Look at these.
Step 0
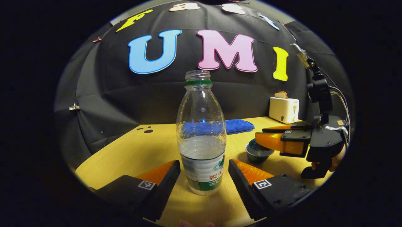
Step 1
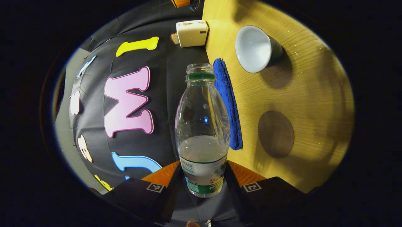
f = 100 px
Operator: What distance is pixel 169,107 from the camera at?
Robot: 43.2 cm from the camera.
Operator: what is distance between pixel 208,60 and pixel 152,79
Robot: Around 32.4 cm, point to point.
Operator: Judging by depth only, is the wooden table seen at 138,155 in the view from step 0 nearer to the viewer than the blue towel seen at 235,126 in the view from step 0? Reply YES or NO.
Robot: YES
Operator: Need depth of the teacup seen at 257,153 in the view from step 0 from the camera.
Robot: Approximately 19.9 cm.
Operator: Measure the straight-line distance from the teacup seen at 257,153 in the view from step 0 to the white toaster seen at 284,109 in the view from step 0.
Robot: Somewhere around 46.0 cm.
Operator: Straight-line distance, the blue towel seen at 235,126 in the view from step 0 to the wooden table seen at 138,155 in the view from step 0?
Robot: 42.9 cm or so.
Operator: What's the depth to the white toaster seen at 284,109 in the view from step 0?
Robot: It's about 45.9 cm away.
